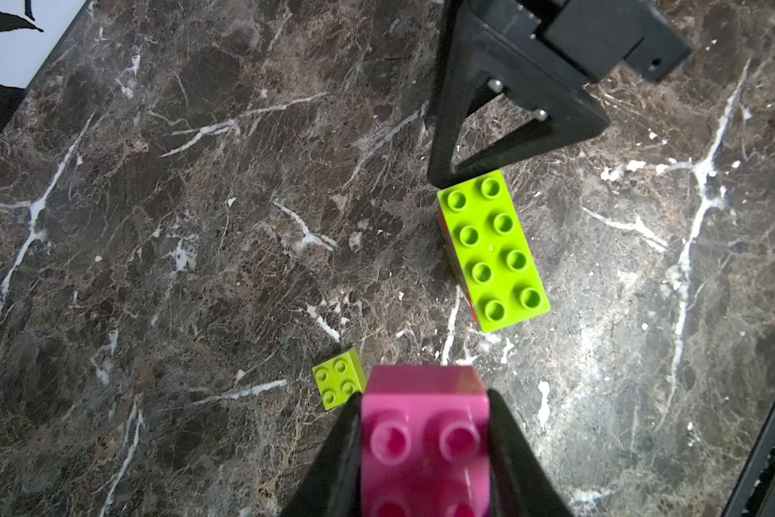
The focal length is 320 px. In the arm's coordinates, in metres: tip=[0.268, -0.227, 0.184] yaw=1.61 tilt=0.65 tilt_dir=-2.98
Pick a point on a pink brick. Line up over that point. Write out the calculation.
Pink brick: pixel (423, 403)
Spot straight below the gripper: (418, 404)
Error right in the image ≈ 0.003 m
Error up in the image ≈ 0.006 m
Image right, in the arm's axes = (cos(yaw), sin(yaw)) = (cos(1.61), sin(1.61)) = (-0.039, 0.999)
Image up, in the arm's axes = (-sin(yaw), cos(yaw)) = (-0.999, -0.039)
Move = error right × image right + error up × image up = 0.003 × (-0.039, 0.999) + 0.006 × (-0.999, -0.039) = (-0.006, 0.003) m
New position = tip + move = (0.268, -0.227) + (-0.006, 0.003) = (0.262, -0.224) m
Length of the move = √((-0.006)² + 0.003²) = 0.007 m
Lined up already (within 0.02 m)? 0.007 < 0.02, so yes
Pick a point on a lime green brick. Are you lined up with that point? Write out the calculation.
Lime green brick: pixel (496, 267)
Spot straight below the gripper: (418, 404)
Error right in the image ≈ 0.033 m
Error up in the image ≈ 0.040 m
Image right, in the arm's axes = (cos(yaw), sin(yaw)) = (cos(1.61), sin(1.61)) = (-0.039, 0.999)
Image up, in the arm's axes = (-sin(yaw), cos(yaw)) = (-0.999, -0.039)
Move = error right × image right + error up × image up = 0.033 × (-0.039, 0.999) + 0.040 × (-0.999, -0.039) = (-0.041, 0.031) m
New position = tip + move = (0.268, -0.227) + (-0.041, 0.031) = (0.227, -0.196) m
Length of the move = √((-0.041)² + 0.031²) = 0.051 m
Lined up (within 0.02 m)? 0.051 ≥ 0.02, so no
